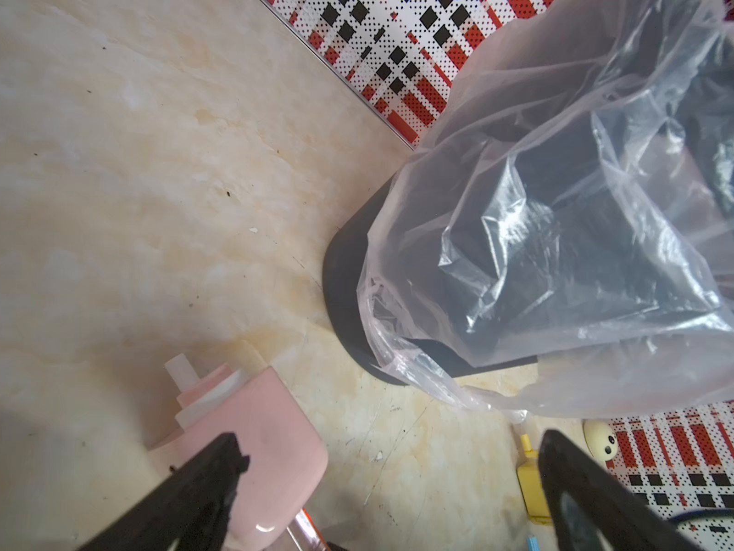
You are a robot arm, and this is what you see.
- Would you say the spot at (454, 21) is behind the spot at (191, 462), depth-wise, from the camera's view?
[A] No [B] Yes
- [B]
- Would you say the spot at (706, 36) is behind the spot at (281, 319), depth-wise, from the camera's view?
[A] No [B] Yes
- [A]
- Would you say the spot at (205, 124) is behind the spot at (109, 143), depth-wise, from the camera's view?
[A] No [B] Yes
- [B]
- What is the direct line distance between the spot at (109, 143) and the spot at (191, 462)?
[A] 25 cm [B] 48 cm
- [A]
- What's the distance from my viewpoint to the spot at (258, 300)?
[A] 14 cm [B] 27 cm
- [B]
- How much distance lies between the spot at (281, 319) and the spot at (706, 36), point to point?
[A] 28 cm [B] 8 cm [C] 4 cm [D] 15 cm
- [A]
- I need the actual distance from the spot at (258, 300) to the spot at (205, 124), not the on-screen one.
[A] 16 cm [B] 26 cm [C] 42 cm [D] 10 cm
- [A]
